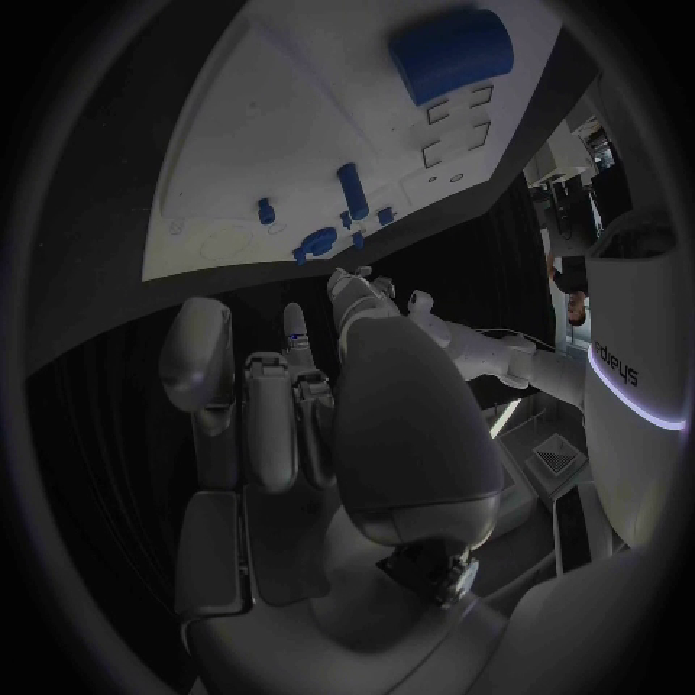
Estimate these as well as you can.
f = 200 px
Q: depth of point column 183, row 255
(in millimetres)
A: about 157 millimetres
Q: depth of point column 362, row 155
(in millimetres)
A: about 128 millimetres
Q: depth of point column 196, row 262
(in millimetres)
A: about 184 millimetres
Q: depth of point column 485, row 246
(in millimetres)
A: about 945 millimetres
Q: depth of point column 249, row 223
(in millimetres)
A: about 177 millimetres
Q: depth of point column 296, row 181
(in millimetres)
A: about 130 millimetres
